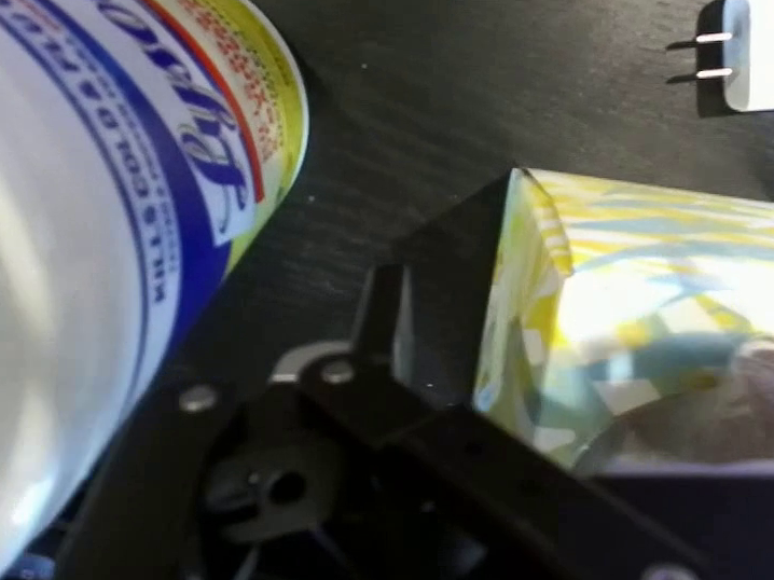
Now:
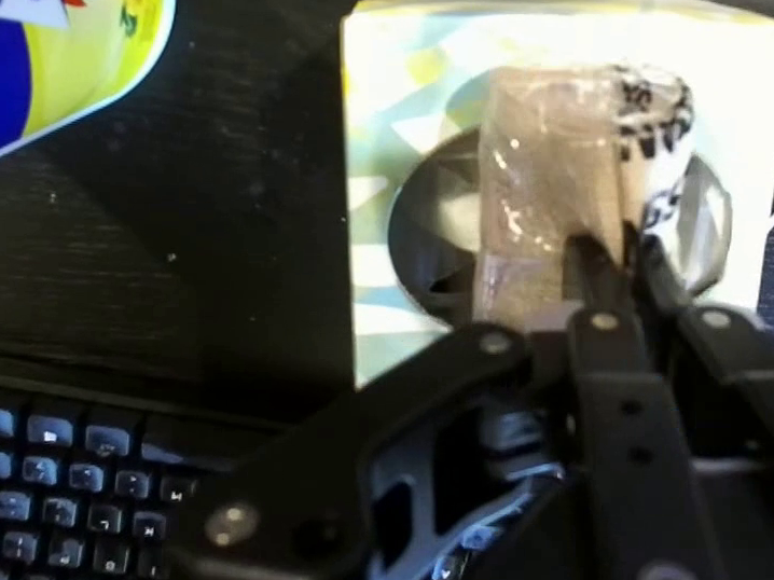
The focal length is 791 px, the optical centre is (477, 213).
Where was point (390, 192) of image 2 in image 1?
[575, 446]
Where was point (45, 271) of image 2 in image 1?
hidden
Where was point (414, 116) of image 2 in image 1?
[615, 378]
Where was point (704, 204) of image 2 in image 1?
out of view
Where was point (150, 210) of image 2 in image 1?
[236, 356]
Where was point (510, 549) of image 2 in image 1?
on the gripper
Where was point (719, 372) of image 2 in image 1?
on the gripper
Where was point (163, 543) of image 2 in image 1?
on the gripper
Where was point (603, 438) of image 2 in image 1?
on the gripper
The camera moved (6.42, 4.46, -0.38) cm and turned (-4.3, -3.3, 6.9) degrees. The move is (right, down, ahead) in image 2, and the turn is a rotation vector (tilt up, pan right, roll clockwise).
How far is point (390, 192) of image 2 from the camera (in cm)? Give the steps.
In image 1: (575, 446)
Lens distortion: small
Without the rotation = (575, 446) rotated by (4.3, 3.3, -6.9) degrees = (643, 369)
Shift in x = 643 - 390 = 253 px
Pixels from centre = 643 - 477 = 166 px
Depth = (focal length × move right - pixels from centre × move ahead) / shift = (791 × 6.42 - 166 × (-0.38)) / 253 = (5078.22 - (-63.08)) / 253 = 5141.3 / 253 = 20.3 cm
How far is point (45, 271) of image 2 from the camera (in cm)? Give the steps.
In image 1: hidden, so can't triangulate
Estimated depth ≈ 33.7 cm
